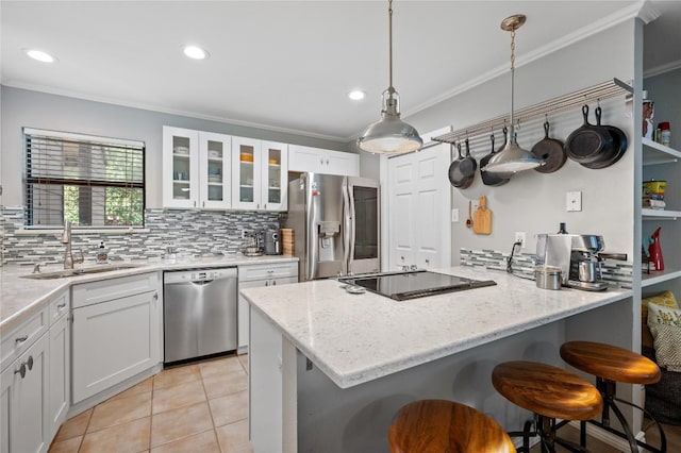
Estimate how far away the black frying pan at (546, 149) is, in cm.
196.8
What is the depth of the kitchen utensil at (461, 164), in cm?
254.5
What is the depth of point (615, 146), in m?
1.688
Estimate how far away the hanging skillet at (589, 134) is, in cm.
175.9
